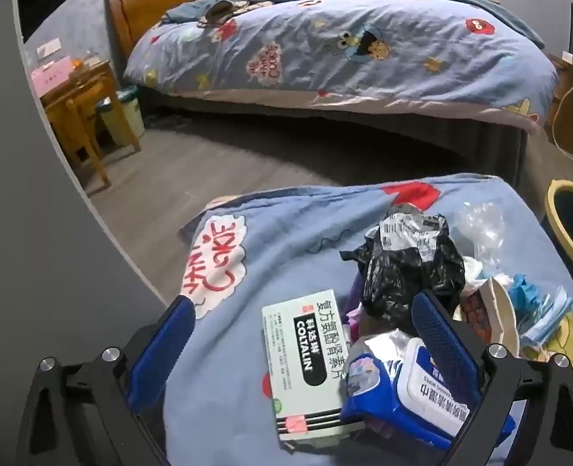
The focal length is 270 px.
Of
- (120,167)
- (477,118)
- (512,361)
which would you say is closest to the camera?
(512,361)

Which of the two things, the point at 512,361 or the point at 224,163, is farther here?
the point at 224,163

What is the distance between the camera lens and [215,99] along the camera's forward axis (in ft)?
3.186

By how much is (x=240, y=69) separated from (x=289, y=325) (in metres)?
0.899

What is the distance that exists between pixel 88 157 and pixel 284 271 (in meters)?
1.596

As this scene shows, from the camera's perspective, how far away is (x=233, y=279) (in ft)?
0.955

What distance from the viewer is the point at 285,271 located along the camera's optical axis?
299 millimetres

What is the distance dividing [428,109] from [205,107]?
3.271 feet

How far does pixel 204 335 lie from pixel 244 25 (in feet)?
3.234

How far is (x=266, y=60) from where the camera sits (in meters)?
0.739

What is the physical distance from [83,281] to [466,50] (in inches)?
29.38

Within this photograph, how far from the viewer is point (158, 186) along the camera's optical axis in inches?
35.01

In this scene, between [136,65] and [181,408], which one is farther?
[136,65]

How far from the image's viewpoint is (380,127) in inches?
26.85

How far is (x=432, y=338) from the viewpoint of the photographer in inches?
3.49

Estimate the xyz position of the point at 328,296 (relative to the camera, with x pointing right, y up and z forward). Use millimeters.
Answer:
(37, -57, 233)

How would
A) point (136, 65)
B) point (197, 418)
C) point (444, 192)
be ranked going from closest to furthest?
point (197, 418), point (444, 192), point (136, 65)

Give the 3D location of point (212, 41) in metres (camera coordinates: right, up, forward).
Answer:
(-0.315, 0.763, 0.849)

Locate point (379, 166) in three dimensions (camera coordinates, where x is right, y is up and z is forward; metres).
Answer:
(0.294, 0.211, 0.801)

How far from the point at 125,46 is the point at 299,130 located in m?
1.444

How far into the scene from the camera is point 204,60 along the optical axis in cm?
90.0

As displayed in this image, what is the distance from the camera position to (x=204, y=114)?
4.224ft

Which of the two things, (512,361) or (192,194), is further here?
(192,194)
